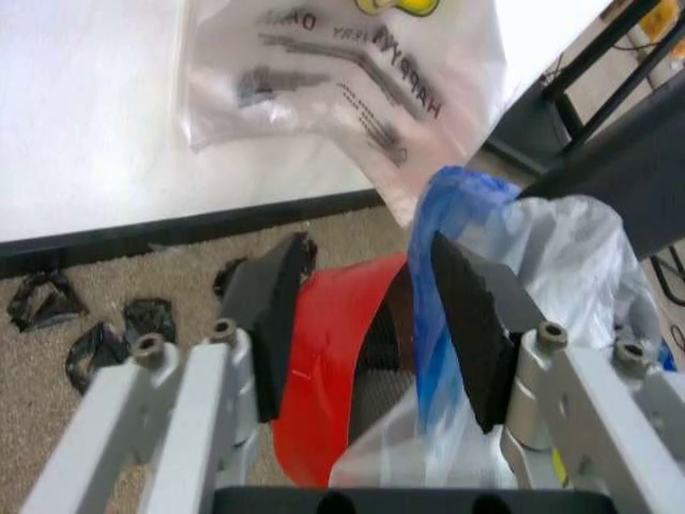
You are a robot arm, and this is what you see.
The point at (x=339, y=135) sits 43.0cm from the camera.
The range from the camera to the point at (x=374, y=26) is 33.8cm.
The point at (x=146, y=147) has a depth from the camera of 33.7cm.
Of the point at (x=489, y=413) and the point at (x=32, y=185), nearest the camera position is the point at (x=489, y=413).
